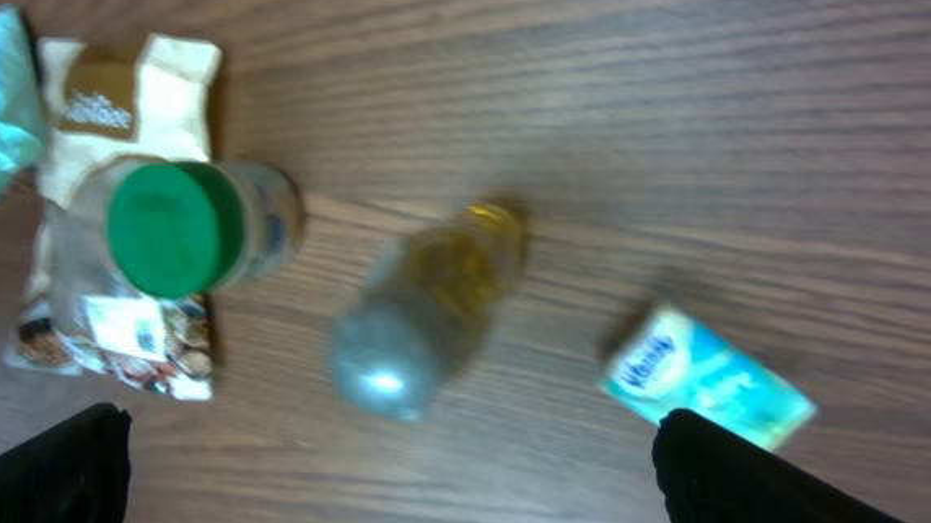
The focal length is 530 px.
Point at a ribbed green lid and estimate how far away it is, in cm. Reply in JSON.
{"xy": [176, 209], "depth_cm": 24.3}
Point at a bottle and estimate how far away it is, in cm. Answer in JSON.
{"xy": [407, 334], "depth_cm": 13.2}
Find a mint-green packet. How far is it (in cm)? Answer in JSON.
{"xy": [676, 369], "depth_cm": 23.9}
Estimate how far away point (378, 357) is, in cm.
12.9
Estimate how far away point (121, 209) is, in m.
0.253
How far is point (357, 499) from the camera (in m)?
0.334
